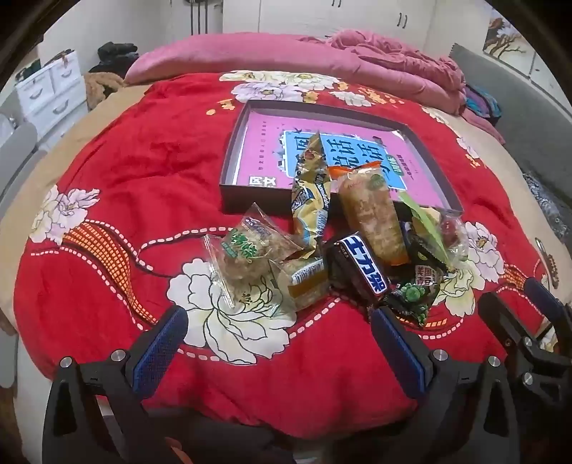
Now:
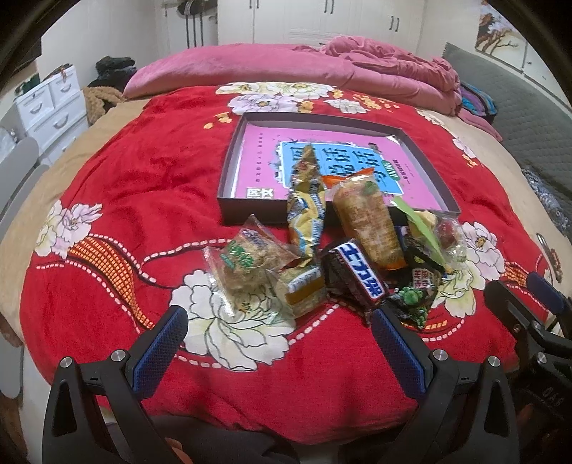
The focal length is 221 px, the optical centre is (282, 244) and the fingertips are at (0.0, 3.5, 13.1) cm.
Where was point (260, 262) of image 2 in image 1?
[262, 253]
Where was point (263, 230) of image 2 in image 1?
[266, 219]
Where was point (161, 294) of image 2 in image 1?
[158, 283]
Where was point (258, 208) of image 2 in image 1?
[261, 197]
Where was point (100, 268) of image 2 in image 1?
[96, 255]
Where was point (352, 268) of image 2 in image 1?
[357, 262]
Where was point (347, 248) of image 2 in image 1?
[352, 241]
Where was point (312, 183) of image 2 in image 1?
[318, 173]
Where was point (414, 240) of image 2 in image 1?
[417, 237]
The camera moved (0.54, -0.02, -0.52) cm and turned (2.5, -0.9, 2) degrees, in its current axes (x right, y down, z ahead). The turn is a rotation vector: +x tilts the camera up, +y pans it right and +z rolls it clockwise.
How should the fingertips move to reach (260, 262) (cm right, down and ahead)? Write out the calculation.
In image 1: (262, 253)
Lens distortion: small
Without the rotation = (262, 253) rotated by (-2.5, 0.9, -2) degrees = (266, 263)
Disparity in x = 266 - 260 = 6 px, too small to triangulate
Depth ≈ 16.8 cm
Right of the camera = (x - centre x) · depth / focal length = (260 - 282) · 16.8 / 221 = -1.7 cm
Down from the camera = (y - centre y) · depth / focal length = (262 - 244) · 16.8 / 221 = 1.4 cm
From the fingertips = (right, down, depth) - fingertips = (-1.7, 1.4, 16.8) - (0.0, 3.5, 13.1) = (-1.7, -2.1, 3.7) cm
Between the fingers? no
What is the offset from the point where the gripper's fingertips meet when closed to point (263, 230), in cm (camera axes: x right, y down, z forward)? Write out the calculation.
In image 1: (266, 219)
Lens distortion: small
Without the rotation = (266, 219) rotated by (-2.5, 0.9, -2) degrees = (269, 229)
Disparity in x = 269 - 263 = 6 px, too small to triangulate
Depth ≈ 19.6 cm
Right of the camera = (x - centre x) · depth / focal length = (263 - 282) · 19.6 / 221 = -1.7 cm
Down from the camera = (y - centre y) · depth / focal length = (230 - 244) · 19.6 / 221 = -1.2 cm
From the fingertips = (right, down, depth) - fingertips = (-1.7, -1.2, 19.6) - (0.0, 3.5, 13.1) = (-1.7, -4.7, 6.5) cm
Between the fingers? no
